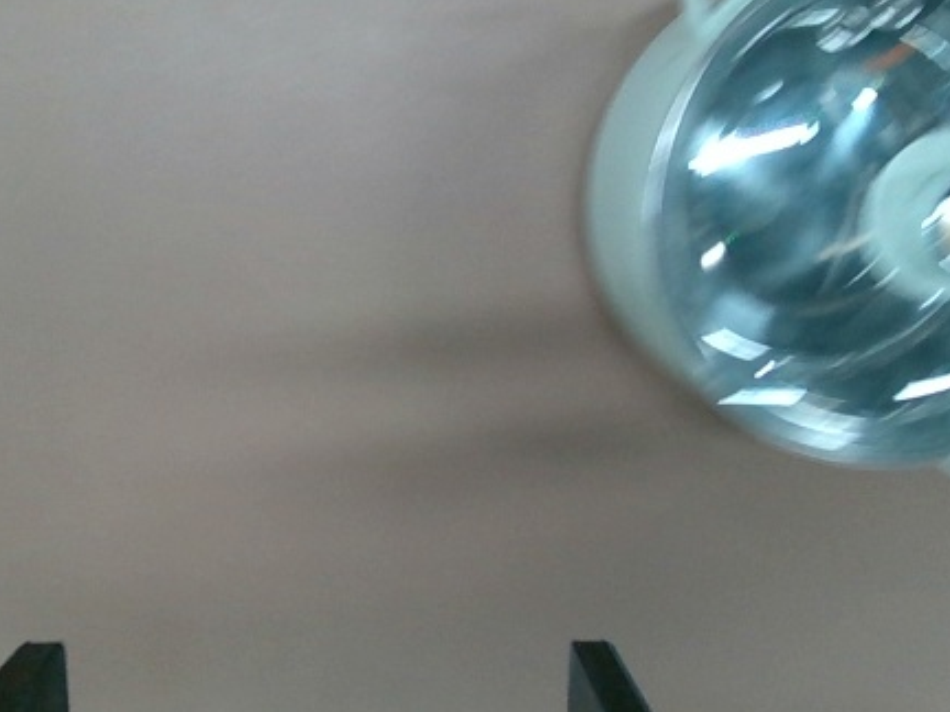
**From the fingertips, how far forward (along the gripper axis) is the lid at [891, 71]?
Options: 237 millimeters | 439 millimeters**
237 millimeters

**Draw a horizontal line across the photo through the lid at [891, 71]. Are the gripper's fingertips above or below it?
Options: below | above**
below

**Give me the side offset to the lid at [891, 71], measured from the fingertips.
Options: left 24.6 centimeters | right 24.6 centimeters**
right 24.6 centimeters

